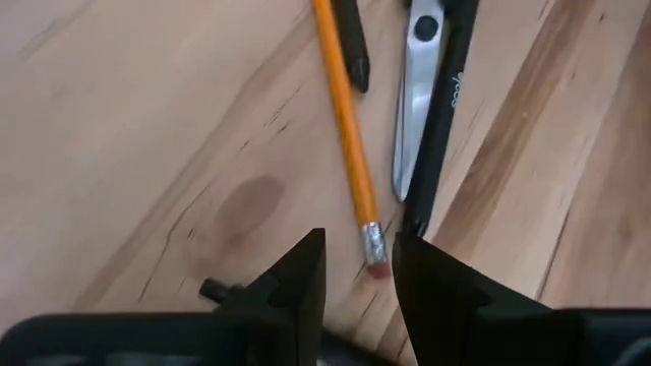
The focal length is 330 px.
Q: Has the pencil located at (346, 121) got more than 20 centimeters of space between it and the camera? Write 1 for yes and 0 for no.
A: 0
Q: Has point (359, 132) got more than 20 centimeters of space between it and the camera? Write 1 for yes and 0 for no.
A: 0
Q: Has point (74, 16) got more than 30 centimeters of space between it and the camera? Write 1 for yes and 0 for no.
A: 0
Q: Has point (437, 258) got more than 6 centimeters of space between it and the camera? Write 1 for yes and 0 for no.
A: 1
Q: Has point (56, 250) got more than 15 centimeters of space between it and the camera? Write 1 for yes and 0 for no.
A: 0
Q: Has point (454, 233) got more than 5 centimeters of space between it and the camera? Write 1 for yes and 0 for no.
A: 1
